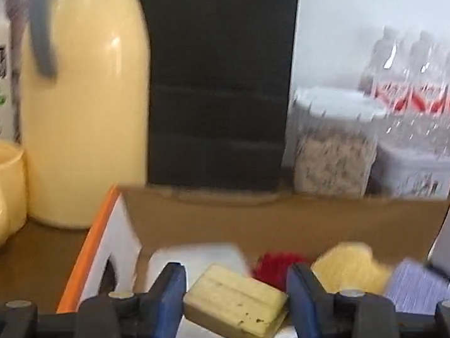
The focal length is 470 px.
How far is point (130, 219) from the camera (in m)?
0.41
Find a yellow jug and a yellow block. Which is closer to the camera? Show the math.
Yellow jug: at (85, 51), depth ≈ 41.3 cm
Yellow block: at (242, 310), depth ≈ 13.6 cm
Compare the depths: 13.6 < 41.3
Closer: yellow block
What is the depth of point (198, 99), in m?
0.58
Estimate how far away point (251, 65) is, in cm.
56.6
